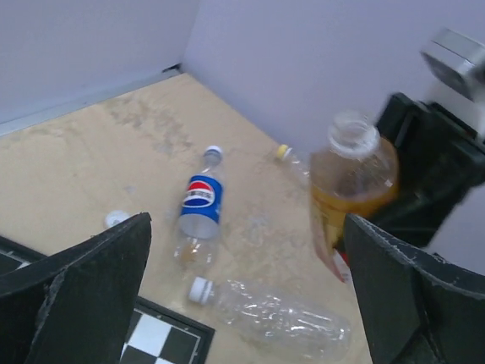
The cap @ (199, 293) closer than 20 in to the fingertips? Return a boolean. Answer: True
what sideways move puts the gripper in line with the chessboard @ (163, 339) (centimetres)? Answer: 10.4 cm left
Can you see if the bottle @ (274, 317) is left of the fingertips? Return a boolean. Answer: False
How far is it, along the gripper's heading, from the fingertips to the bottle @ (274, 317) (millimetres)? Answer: 70 mm
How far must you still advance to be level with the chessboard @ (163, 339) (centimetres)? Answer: 2.1 cm
